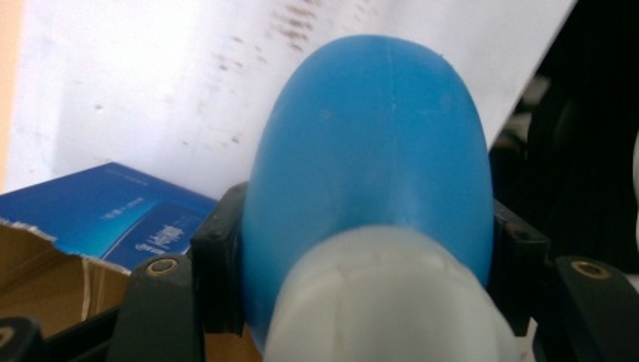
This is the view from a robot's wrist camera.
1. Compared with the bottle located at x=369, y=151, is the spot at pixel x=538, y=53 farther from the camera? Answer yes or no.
yes
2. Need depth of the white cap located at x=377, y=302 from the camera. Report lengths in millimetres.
52 millimetres
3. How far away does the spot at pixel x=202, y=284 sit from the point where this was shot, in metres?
0.076 metres
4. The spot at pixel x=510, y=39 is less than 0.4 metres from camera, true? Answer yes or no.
yes
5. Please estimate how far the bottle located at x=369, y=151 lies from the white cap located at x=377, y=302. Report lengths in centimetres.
3.2 centimetres
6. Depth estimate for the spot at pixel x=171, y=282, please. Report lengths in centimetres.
6.6 centimetres
